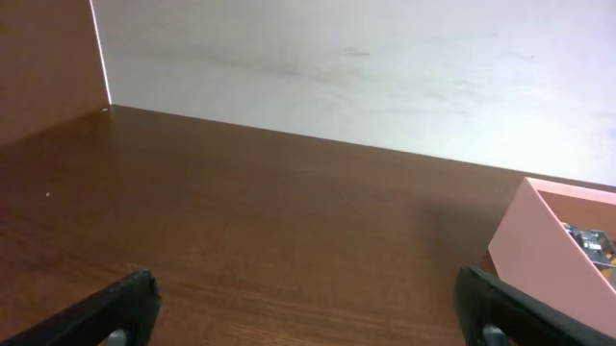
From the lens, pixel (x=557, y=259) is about 0.257 metres away.
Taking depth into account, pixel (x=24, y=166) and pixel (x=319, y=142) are 0.465 metres apart.
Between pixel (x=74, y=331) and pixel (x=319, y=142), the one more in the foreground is pixel (x=74, y=331).
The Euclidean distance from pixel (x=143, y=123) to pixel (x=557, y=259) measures 0.670 metres.
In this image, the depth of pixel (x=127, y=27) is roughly 0.611 metres.
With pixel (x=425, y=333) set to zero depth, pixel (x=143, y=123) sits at 0.347 metres.
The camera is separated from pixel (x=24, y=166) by 0.445 metres.
